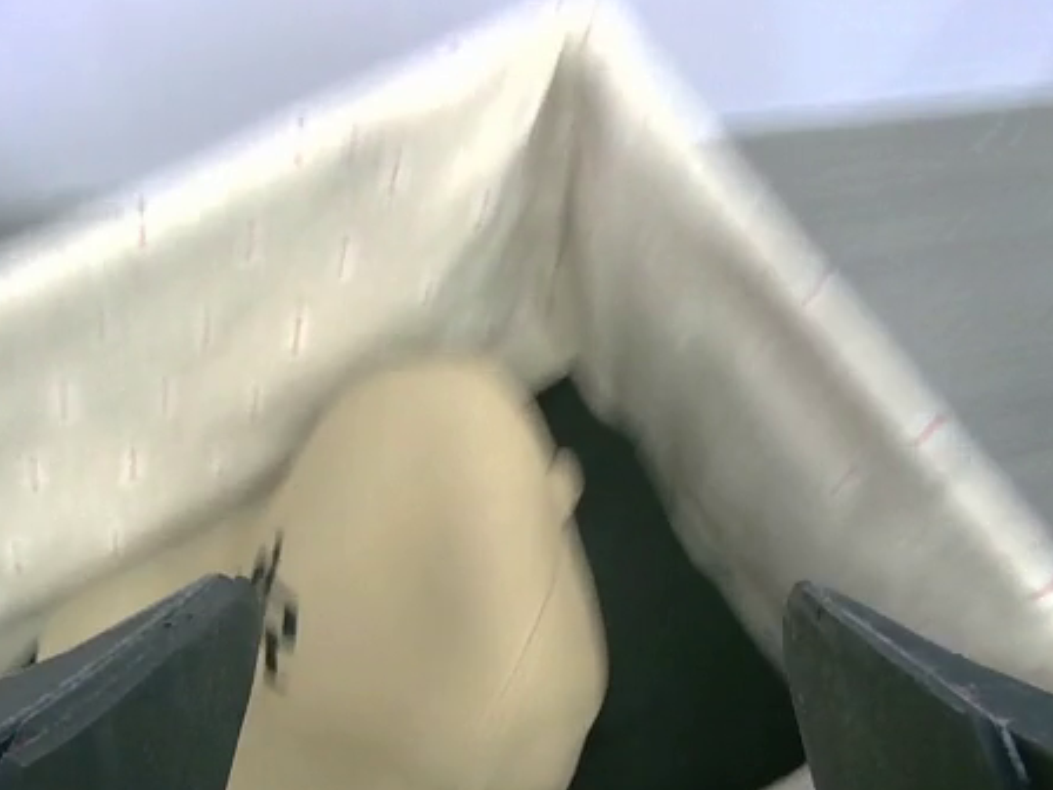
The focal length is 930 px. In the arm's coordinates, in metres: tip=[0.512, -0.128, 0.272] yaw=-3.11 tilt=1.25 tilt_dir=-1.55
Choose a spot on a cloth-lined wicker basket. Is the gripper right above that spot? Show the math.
Cloth-lined wicker basket: at (772, 391)
Going straight down, the gripper lands at: (506, 716)
Error right in the picture ≈ 0.078 m
Error up in the picture ≈ 0.090 m
Picture right, in the arm's axes = (cos(yaw), sin(yaw)) = (cos(-3.11), sin(-3.11)) = (-1.000, -0.032)
Picture up, in the arm's axes = (-sin(yaw), cos(yaw)) = (0.032, -1.000)
Move = error right × picture right + error up × picture up = 0.078 × (-1.000, -0.032) + 0.090 × (0.032, -1.000) = (-0.075, -0.092) m
Goal = tip + move = (0.512, -0.128) + (-0.075, -0.092) = (0.437, -0.220) m
Length of the move = √((-0.075)² + (-0.092)²) = 0.119 m
Lined up (within 0.02 m)? 0.119 ≥ 0.02, so no
